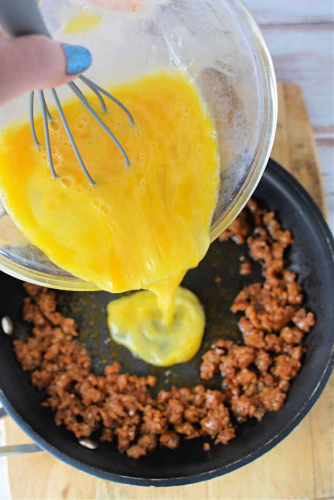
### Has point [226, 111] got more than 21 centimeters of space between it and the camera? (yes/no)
Yes.

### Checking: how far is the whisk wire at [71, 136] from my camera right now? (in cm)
44.9 centimeters.

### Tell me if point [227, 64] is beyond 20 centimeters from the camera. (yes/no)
Yes.

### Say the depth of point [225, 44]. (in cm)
49.7 centimeters.

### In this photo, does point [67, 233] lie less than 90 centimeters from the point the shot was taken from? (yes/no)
Yes.

